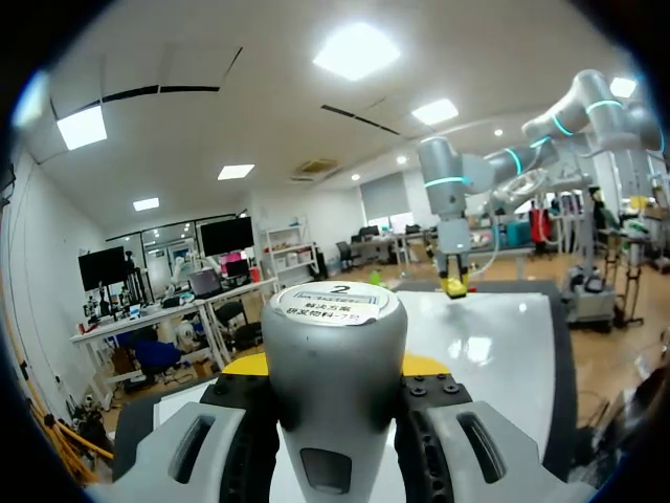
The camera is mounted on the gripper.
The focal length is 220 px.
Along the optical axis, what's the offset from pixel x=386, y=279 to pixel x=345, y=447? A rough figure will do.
-4.3m
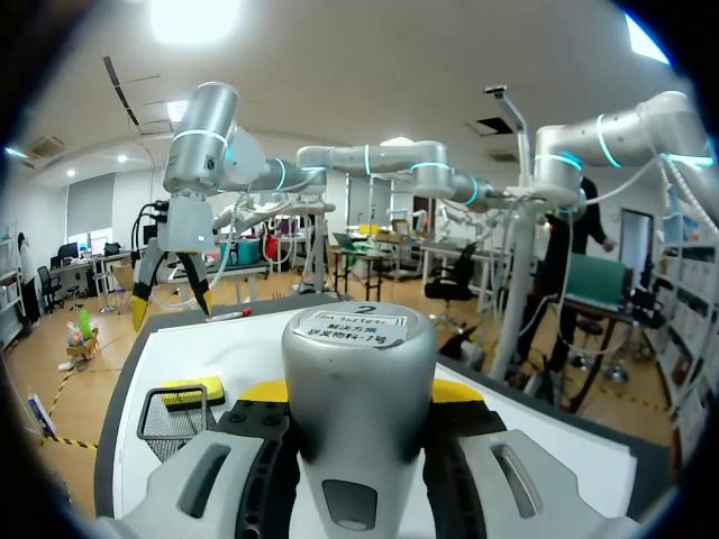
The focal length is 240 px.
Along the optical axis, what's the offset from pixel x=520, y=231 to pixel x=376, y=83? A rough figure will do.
1.1m
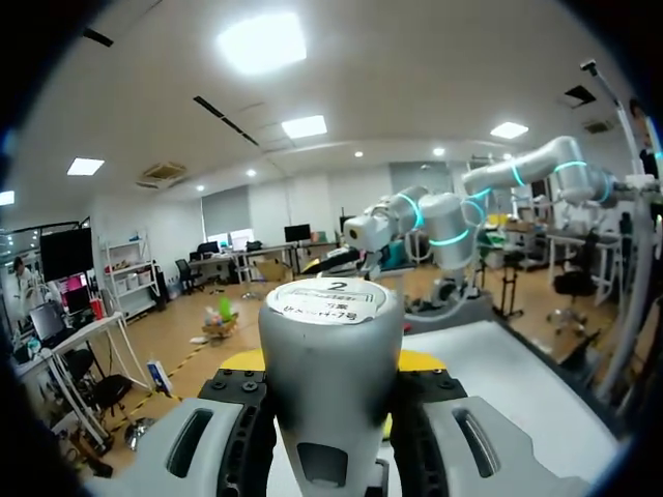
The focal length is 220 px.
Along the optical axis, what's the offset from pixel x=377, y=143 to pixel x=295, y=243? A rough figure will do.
1.2m
